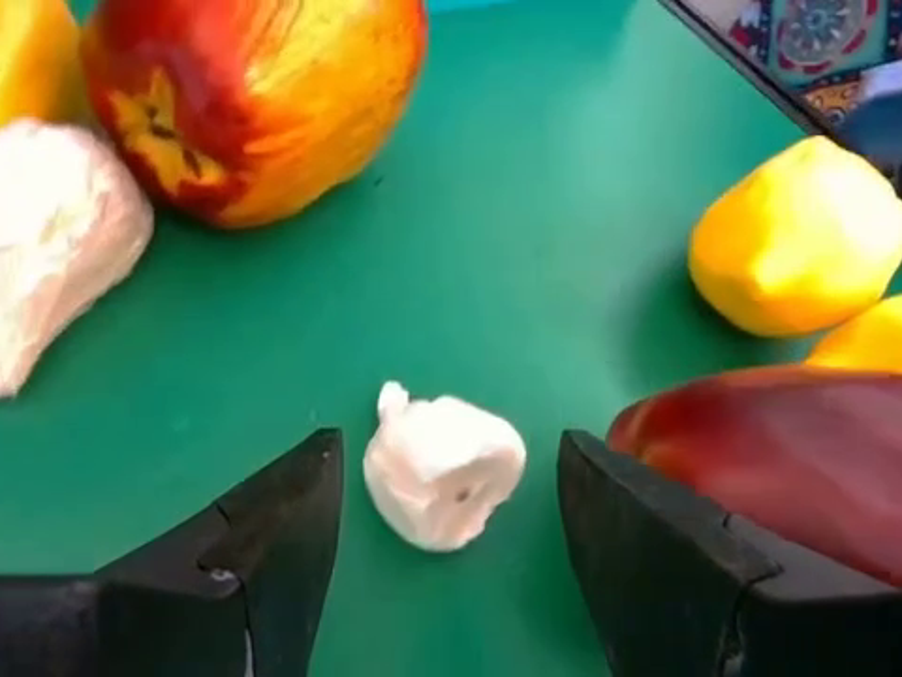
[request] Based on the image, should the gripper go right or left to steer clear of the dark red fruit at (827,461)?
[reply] Left.
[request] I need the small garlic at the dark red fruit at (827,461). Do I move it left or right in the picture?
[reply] Right.
